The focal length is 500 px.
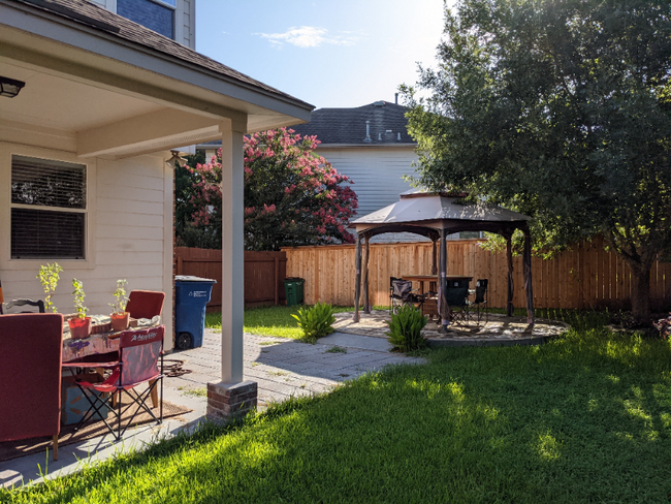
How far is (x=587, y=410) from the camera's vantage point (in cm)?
489

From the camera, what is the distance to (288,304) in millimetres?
15906

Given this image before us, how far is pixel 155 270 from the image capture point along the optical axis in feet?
25.1

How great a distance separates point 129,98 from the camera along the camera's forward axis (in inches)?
198

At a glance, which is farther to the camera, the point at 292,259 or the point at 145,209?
the point at 292,259

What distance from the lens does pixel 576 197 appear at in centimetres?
782

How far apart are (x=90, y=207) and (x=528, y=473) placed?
20.0ft

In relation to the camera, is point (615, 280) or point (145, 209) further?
point (615, 280)

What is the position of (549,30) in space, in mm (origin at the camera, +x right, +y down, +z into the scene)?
(3702, -3827, 8641)

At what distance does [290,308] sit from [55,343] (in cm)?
1163

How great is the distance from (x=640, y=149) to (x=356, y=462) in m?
6.49

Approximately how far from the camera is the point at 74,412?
174 inches

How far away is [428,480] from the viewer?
3.32 metres

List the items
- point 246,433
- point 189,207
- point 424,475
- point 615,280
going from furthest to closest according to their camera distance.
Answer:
1. point 189,207
2. point 615,280
3. point 246,433
4. point 424,475

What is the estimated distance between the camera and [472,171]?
383 inches

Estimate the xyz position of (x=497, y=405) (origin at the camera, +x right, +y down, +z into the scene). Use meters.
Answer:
(1.61, 1.53, 4.98)

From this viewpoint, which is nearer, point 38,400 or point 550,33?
point 38,400

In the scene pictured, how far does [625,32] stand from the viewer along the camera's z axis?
8.21 m

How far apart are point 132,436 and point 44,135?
412cm

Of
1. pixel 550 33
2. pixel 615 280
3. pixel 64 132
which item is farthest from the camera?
pixel 615 280

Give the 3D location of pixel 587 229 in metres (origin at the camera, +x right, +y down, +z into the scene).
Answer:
(4.23, -0.37, 8.38)

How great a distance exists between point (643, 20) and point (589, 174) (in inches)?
100

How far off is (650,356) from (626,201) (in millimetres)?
2322
